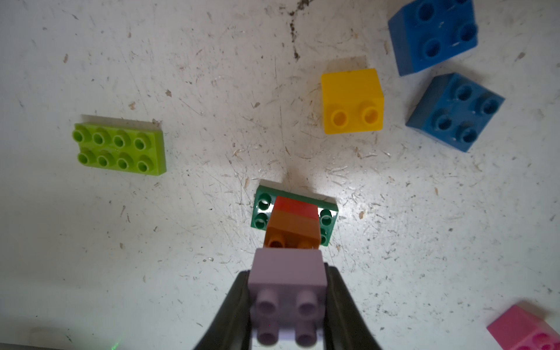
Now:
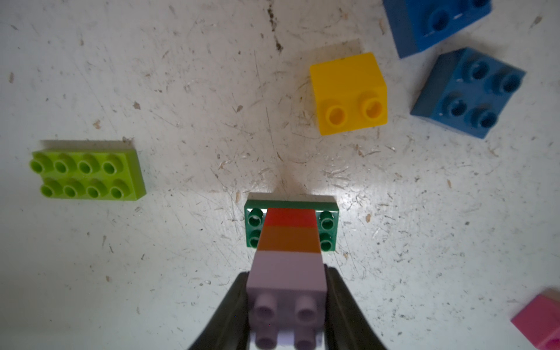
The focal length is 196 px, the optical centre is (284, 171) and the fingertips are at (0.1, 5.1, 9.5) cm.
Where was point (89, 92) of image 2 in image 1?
[129, 78]
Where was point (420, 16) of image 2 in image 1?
[417, 43]
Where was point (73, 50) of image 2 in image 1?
[121, 40]
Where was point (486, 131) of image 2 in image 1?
[469, 146]
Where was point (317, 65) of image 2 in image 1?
[327, 74]
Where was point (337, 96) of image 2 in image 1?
[342, 102]
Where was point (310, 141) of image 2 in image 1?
[315, 139]
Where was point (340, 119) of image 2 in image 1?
[343, 122]
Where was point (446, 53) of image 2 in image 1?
[439, 75]
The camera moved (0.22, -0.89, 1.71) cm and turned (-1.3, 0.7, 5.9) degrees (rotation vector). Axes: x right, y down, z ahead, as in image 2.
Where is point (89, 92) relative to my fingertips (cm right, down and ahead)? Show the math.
Match in image 1: (129, 78)
Lens distortion: small
With the camera's turn undone = (129, 78) rotated by (1.3, -0.7, -5.9) degrees = (114, 88)
Parallax in x = 114 − 89 = 25 px
Pixels from centre = 114 − 284 = -170 px
Depth = (focal length × move right − pixels from centre × move ahead) ÷ parallax = (196 × 0.22 − (-170) × 1.71) ÷ 25 = (43.12 − (-290.7)) ÷ 25 = 333.82 ÷ 25 = 13.4 cm
Right of the camera ≈ -13.4 cm
Down from the camera ≈ -5.0 cm
From the fingertips = (right, down, depth) − fingertips = (-13.4, -5.0, 13.4) − (0.1, 5.1, 9.5) = (-13.5, -10.1, 3.9) cm
Between the fingers? no
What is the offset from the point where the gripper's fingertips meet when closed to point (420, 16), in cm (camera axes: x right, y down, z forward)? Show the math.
Match in image 1: (417, 43)
Lens distortion: small, but non-square pixels can throw off triangulation
Estimated depth ≈ 9.1 cm
Right of the camera ≈ 6.3 cm
Down from the camera ≈ -6.7 cm
From the fingertips = (right, down, depth) − fingertips = (6.3, -6.7, 9.1) − (0.1, 5.1, 9.5) = (6.2, -11.8, -0.4) cm
Between the fingers? no
